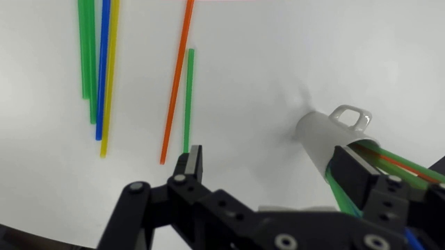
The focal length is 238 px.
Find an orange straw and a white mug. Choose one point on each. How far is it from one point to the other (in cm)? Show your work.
Orange straw: pixel (177, 76), depth: about 32.7 cm
White mug: pixel (321, 133), depth: about 35.1 cm
Gap across the image: about 22.4 cm
Depth gap = 35.1 - 32.7 = 2.4 cm
Straight-line distance = sqrt(gap across the image^2 + depth gap^2) = sqrt(22.4^2 + 2.4^2) = 22.5 cm
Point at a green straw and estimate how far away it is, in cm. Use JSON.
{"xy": [188, 100], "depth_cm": 34.9}
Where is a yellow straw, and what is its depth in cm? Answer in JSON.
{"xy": [110, 79], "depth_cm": 31.0}
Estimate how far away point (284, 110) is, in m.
0.395
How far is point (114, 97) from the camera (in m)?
0.322
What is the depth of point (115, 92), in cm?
32.0
